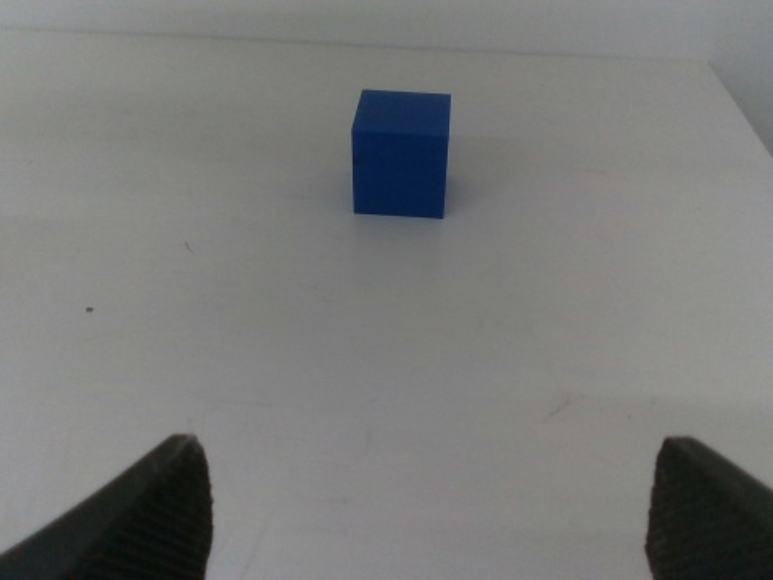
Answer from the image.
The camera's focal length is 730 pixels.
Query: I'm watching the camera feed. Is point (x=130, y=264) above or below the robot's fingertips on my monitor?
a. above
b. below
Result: a.
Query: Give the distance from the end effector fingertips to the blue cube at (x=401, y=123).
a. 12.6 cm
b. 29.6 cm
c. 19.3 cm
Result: b.
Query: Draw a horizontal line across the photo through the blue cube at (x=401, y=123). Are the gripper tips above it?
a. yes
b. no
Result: b.
